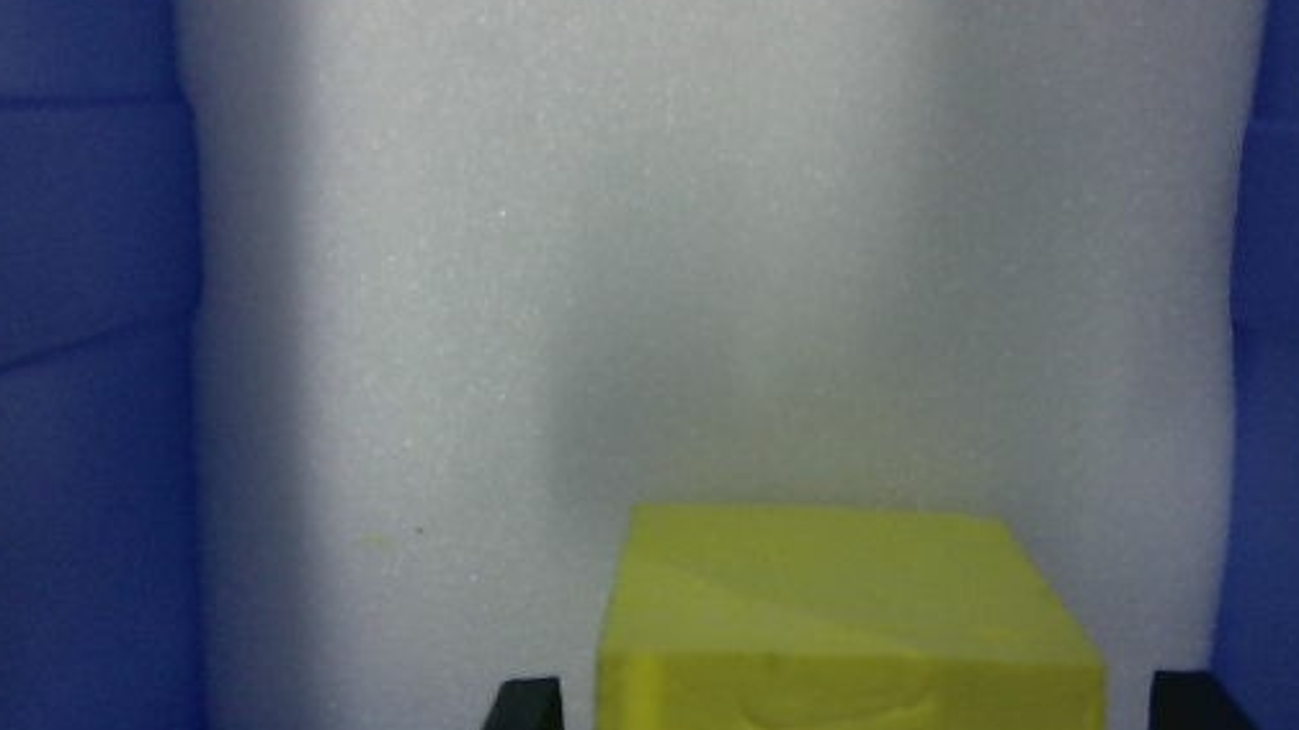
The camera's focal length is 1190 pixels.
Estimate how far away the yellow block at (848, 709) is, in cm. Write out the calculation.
True size ≈ 6.0 cm
Edge pixels: (596, 709), (1104, 709)
Size in pixels = 1104 − 596 = 508 px
Depth = focal length × true size / size in pixels = 1190 × 6.0 / 508 = 14.1 cm
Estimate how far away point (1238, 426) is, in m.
0.20
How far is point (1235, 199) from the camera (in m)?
0.19
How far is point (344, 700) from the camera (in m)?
0.20
